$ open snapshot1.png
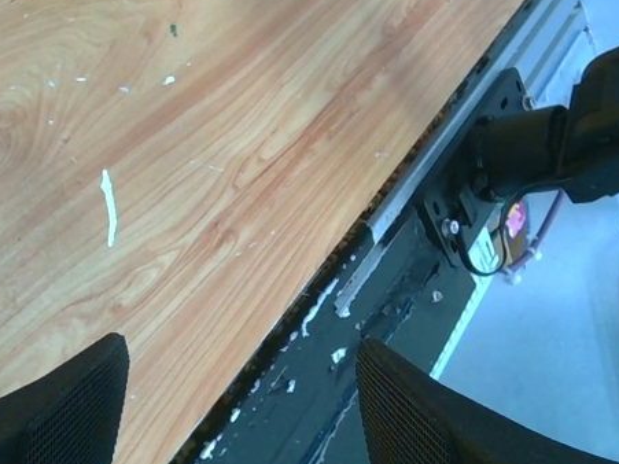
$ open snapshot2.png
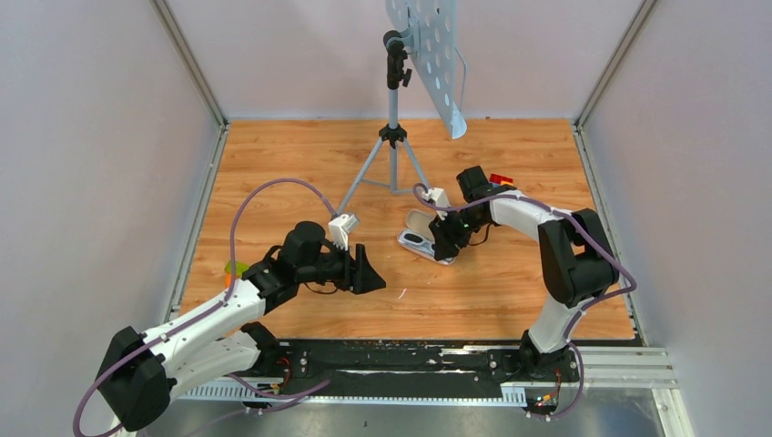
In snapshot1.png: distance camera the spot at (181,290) 283 mm
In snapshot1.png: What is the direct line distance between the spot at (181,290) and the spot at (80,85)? 104 mm
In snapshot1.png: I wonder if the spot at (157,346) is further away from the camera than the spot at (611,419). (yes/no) no
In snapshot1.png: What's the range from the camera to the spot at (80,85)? 251 mm
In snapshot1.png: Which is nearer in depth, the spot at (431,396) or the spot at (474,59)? the spot at (431,396)
